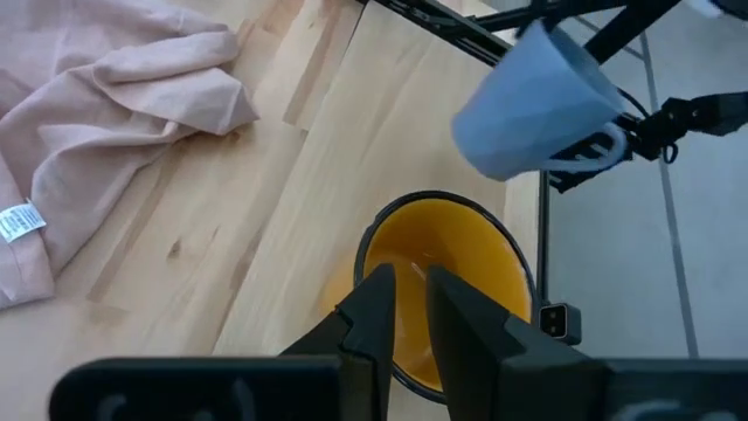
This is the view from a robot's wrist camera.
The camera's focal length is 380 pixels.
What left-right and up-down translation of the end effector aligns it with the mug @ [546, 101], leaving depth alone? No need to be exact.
Right: 10 centimeters, up: 4 centimeters.

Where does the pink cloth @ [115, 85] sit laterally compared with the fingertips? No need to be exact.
Left: 28 centimeters.

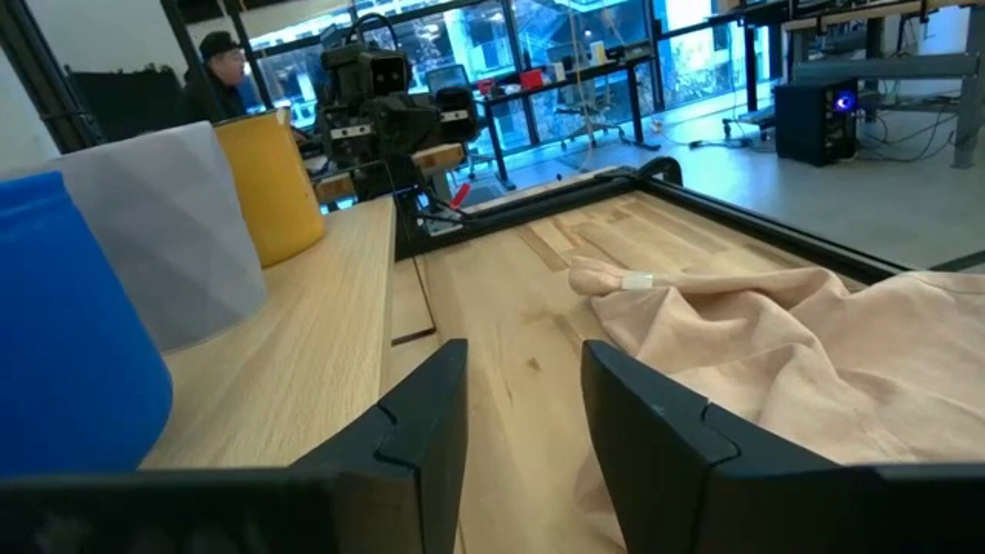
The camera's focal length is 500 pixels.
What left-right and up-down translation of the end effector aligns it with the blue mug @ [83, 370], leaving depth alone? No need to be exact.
Left: 12 centimeters, down: 2 centimeters.

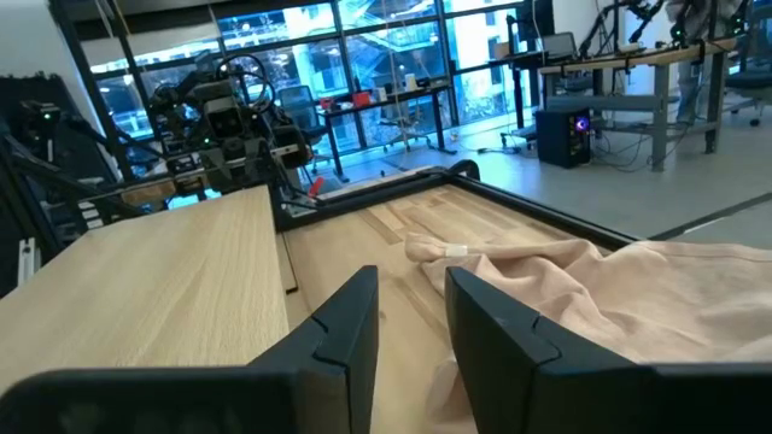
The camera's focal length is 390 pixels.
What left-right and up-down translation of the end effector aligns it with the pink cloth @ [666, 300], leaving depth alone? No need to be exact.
Right: 24 centimeters, down: 14 centimeters.

